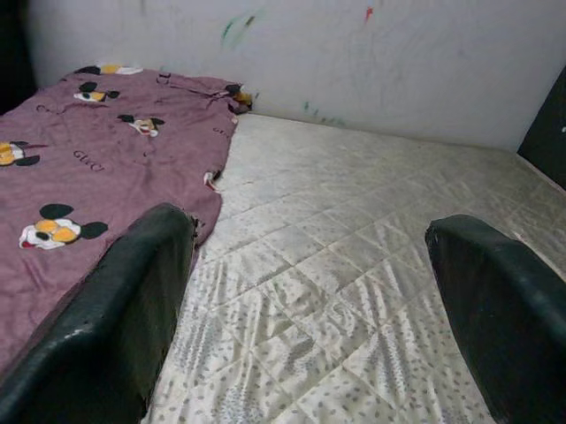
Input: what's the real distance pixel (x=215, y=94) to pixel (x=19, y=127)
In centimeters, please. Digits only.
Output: 55.9
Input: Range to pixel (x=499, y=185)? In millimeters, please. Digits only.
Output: 1110
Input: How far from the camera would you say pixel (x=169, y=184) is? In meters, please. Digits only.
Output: 0.791
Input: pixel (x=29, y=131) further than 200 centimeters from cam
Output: no
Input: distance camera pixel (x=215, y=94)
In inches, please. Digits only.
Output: 47.3
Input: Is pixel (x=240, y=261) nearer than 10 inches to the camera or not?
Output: no
